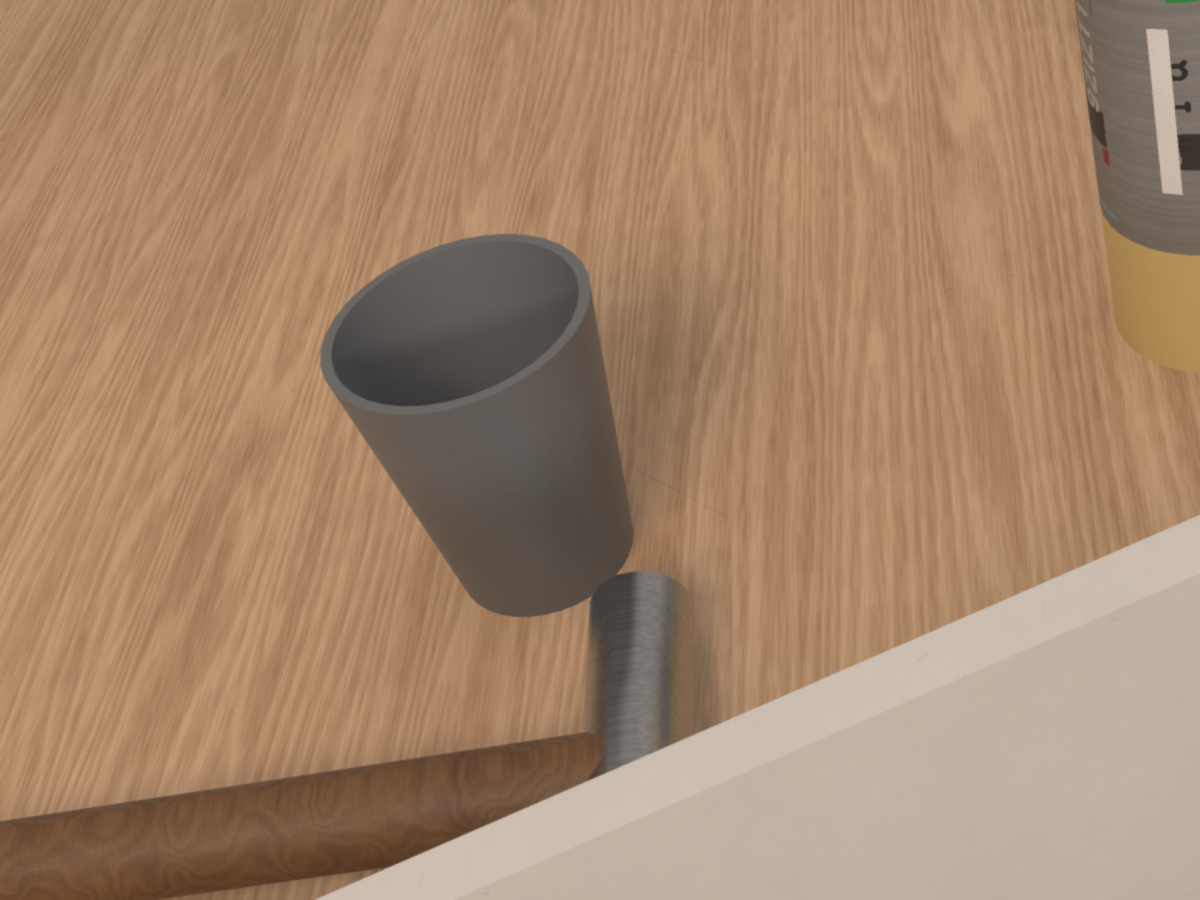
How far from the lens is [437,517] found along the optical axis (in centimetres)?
49.6

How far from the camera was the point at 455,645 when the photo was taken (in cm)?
52.1

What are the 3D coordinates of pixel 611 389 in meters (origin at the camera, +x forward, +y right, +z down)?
(0.585, 0.003, -0.018)

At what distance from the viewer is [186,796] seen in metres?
0.471

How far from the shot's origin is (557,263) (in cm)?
49.9

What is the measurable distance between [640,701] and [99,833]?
135mm

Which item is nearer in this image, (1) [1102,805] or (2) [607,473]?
(1) [1102,805]

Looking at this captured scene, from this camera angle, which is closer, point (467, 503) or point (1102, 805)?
point (1102, 805)

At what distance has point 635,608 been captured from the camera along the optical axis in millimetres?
474

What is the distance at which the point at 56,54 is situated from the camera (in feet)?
2.874

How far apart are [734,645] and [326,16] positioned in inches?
17.24

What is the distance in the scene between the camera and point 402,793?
45.2 centimetres

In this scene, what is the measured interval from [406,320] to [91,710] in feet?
0.465

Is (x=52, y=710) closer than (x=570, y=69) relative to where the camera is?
Yes

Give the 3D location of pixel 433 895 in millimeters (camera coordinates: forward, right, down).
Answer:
(304, -26, 70)

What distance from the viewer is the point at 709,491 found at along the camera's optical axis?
1.769ft

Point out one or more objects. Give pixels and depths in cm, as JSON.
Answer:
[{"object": "cup", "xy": [506, 445], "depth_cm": 47.2}]

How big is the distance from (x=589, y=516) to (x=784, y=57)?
0.265m
